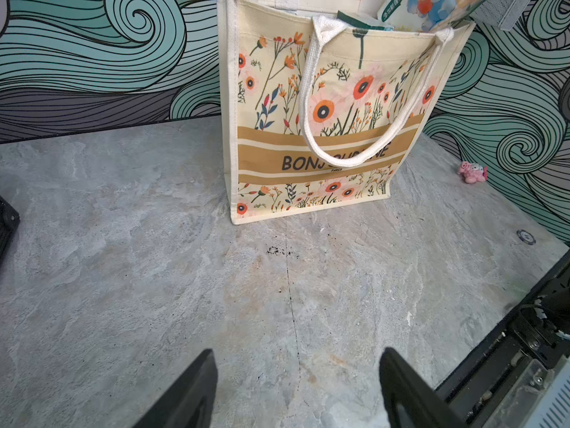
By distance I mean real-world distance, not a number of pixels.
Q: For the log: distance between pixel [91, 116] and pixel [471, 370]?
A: Around 34 in
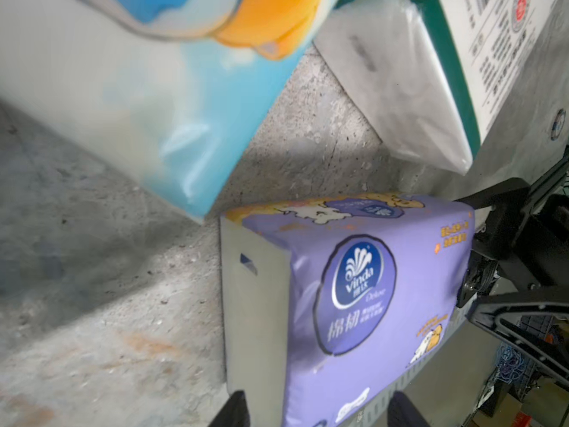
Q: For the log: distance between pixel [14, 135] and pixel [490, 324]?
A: Around 9 in
